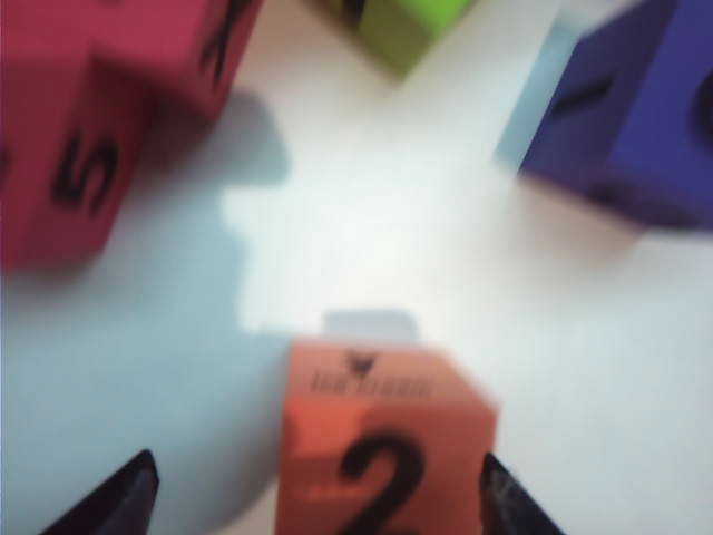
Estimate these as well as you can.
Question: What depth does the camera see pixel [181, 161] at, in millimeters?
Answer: 151 millimeters.

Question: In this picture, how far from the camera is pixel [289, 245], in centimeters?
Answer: 15.7 centimeters.

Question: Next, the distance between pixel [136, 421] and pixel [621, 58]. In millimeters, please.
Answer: 171 millimeters.

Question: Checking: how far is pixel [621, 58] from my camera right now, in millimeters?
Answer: 127 millimeters.

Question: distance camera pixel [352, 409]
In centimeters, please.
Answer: 11.3 centimeters.

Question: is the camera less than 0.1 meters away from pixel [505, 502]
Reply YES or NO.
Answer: YES.

